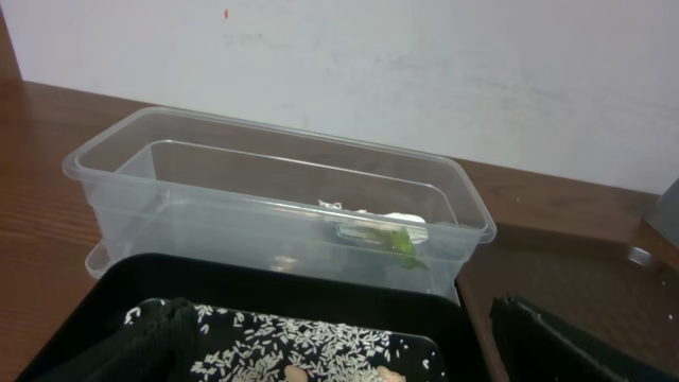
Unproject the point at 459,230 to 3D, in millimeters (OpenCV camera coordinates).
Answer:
(84, 28, 247)

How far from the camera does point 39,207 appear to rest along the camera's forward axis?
0.336 metres

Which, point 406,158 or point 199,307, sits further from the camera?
point 406,158

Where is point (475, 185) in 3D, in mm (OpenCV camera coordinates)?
(212, -10, 545)

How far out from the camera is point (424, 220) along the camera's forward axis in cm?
37.3

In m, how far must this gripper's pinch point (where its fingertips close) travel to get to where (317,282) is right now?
0.171

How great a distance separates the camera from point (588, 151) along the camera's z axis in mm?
606

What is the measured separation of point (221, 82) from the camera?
561 millimetres

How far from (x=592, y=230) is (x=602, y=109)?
22.0 centimetres

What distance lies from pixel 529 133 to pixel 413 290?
44.5 centimetres

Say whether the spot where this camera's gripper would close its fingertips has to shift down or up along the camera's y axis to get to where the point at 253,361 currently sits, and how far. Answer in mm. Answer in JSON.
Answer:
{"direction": "down", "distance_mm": 85}

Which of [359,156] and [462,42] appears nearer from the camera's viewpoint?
[359,156]

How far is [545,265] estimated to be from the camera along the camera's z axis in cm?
39.5

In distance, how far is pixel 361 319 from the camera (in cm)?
27.7

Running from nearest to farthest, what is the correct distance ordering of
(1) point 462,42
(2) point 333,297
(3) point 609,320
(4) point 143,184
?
1. (4) point 143,184
2. (2) point 333,297
3. (3) point 609,320
4. (1) point 462,42

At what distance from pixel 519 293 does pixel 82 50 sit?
705mm

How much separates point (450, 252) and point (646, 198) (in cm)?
60.1

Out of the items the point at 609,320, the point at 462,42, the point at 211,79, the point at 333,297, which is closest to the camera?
the point at 333,297

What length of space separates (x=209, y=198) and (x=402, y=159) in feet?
0.643

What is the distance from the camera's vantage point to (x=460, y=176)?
325 millimetres

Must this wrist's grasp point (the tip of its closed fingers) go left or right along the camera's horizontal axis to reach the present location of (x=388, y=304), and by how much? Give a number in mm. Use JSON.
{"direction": "right", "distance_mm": 37}

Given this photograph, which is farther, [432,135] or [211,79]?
[432,135]

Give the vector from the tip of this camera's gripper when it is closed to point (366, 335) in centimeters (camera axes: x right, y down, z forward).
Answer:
(2.0, 8.1, 17.9)

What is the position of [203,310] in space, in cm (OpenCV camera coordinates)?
(-10.8, 9.2, 26.7)

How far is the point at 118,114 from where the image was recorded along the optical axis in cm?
53.0

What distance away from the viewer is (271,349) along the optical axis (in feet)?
0.821

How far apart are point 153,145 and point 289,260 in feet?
0.591
